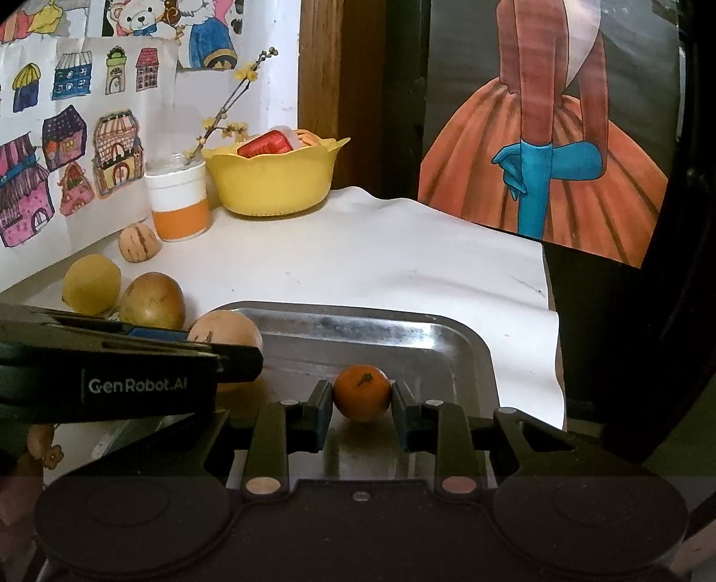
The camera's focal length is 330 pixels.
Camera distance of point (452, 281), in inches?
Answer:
Roughly 12.2 in.
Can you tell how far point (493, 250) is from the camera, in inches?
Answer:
15.2 in from the camera.
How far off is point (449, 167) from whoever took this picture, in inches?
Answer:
Depth: 26.5 in.
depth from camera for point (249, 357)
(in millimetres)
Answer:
Close to 126 mm.
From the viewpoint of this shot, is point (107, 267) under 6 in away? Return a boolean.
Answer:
False
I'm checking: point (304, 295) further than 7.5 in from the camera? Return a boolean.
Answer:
True
